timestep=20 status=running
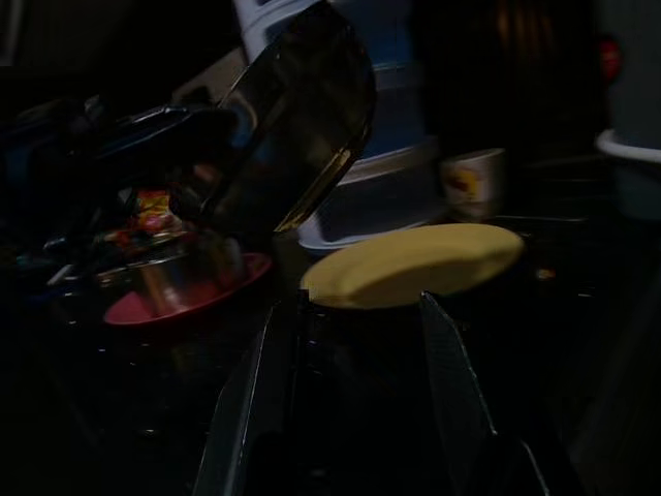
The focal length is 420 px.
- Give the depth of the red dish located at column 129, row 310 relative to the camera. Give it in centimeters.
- 51 centimeters
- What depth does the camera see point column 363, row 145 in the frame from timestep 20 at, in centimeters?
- 24 centimeters
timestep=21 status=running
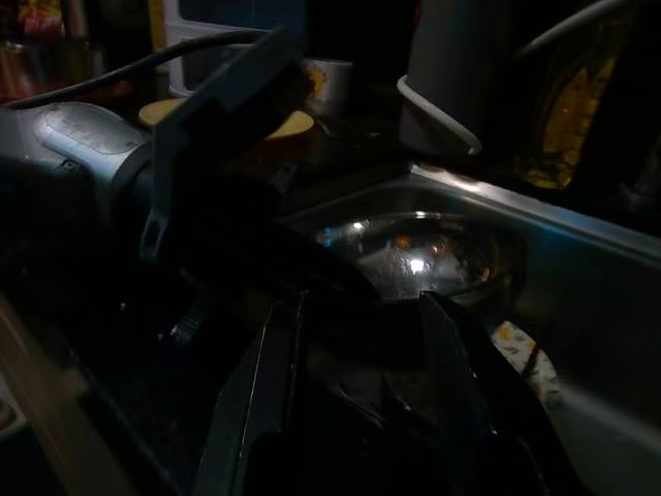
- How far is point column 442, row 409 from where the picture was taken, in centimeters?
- 9 centimeters
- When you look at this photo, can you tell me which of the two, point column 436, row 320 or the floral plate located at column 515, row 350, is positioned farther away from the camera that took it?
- the floral plate located at column 515, row 350
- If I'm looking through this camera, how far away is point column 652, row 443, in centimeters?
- 40 centimeters
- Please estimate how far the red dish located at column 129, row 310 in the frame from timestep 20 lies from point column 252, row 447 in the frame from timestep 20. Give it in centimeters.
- 51 centimeters
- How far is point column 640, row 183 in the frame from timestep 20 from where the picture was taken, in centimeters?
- 39 centimeters
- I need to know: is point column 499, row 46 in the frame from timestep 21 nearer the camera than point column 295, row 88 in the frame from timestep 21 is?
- no
